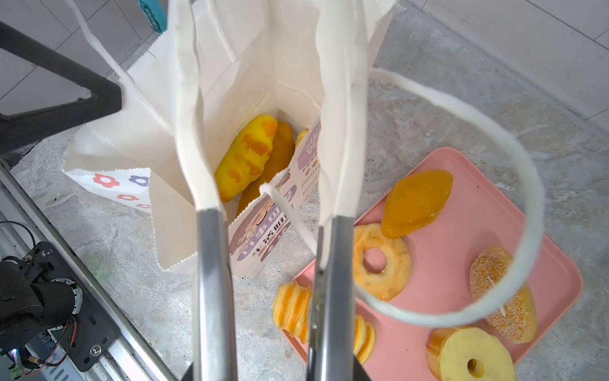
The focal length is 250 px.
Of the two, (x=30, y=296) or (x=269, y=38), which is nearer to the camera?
(x=269, y=38)

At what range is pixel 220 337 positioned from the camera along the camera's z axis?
5.7 cm

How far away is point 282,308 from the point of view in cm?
32.7

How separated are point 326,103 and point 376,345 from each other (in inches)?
14.74

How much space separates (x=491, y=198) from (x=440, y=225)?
9.2cm

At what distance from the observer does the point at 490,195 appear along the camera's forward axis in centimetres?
43.0

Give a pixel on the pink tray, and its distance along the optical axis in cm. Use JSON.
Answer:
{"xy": [451, 259], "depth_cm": 40.1}

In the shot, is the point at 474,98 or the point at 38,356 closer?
the point at 38,356

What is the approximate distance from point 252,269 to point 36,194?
0.413m

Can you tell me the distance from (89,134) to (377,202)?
367 mm

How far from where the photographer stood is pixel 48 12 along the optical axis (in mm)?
375

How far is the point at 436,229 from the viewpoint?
1.346 feet

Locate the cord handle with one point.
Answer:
(535, 202)

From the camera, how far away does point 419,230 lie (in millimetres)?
408

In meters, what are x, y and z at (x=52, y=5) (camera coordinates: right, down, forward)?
(-0.408, -0.281, 0.375)

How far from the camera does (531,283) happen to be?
40.1 centimetres

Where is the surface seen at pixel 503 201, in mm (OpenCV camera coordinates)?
(299, 17, 423)

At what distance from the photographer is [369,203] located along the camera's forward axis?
416mm
